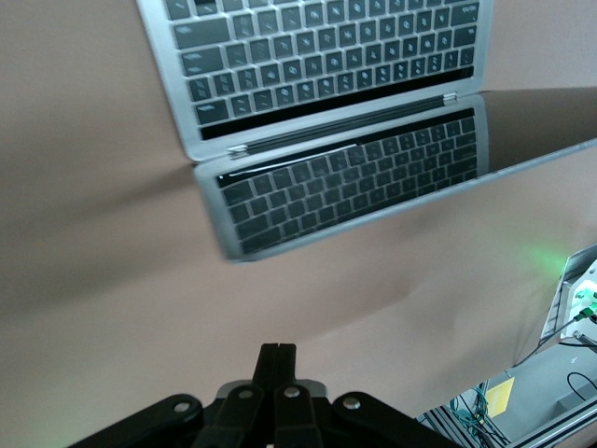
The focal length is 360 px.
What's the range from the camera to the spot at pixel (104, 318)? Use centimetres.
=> 34
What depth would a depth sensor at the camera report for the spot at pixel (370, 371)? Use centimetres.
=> 55
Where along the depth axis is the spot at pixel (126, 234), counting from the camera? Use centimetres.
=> 31
